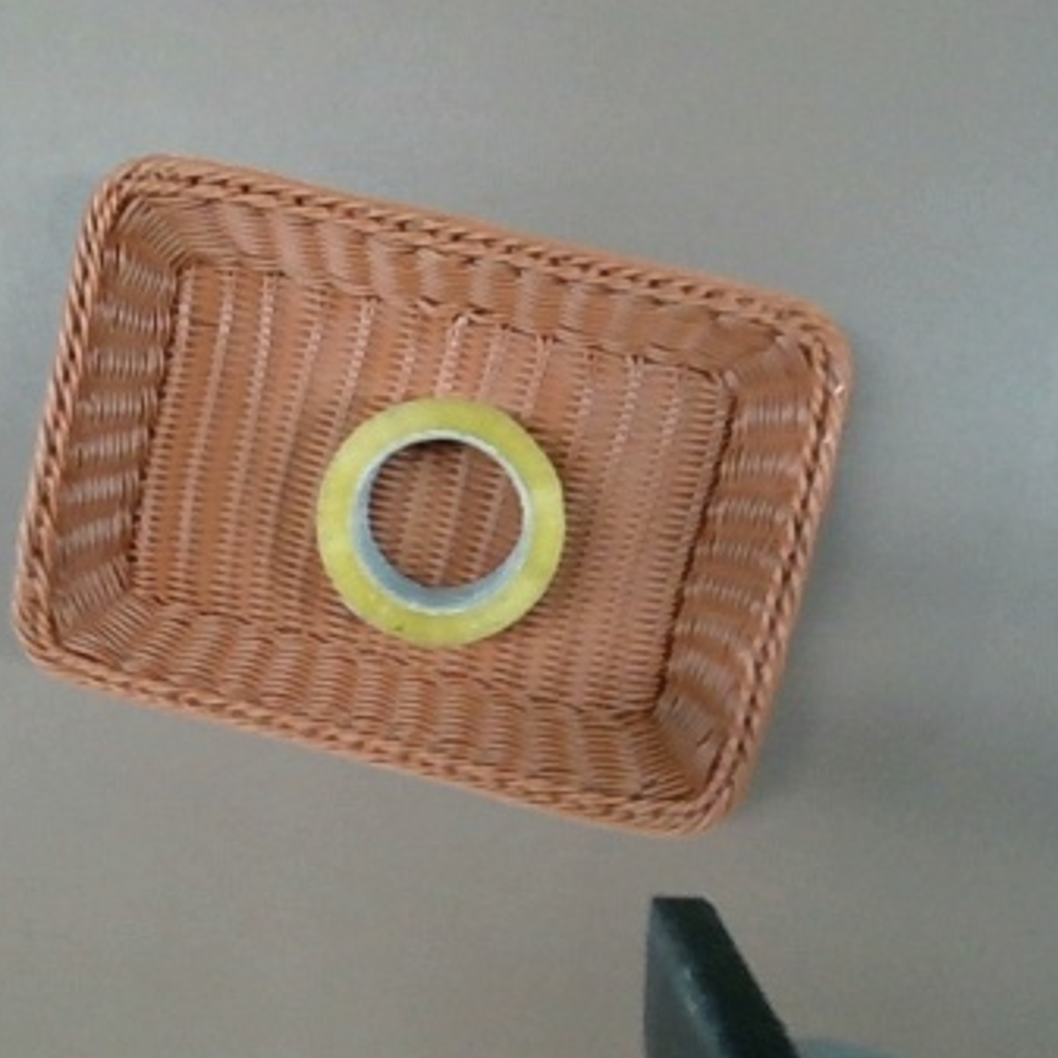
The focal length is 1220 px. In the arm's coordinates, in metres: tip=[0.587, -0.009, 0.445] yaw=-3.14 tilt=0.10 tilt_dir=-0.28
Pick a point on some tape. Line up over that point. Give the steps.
Tape: pixel (466, 613)
Going straight down, the gripper lands at: (437, 574)
Gap right in the image ≈ 0.015 m
Gap up in the image ≈ -0.011 m
Image right, in the arm's axes = (cos(yaw), sin(yaw)) = (cos(-3.14), sin(-3.14)) = (-1.000, -0.002)
Image up, in the arm's axes = (-sin(yaw), cos(yaw)) = (0.002, -1.000)
Move = gap right × image right + gap up × image up = 0.015 × (-1.000, -0.002) + (-0.011) × (0.002, -1.000) = (-0.015, 0.011) m
New position = tip + move = (0.587, -0.009) + (-0.015, 0.011) = (0.572, 0.002) m
Distance to move = √((-0.015)² + 0.011²) = 0.019 m
Already lined up (within 0.02 m)? 0.019 < 0.02, so yes
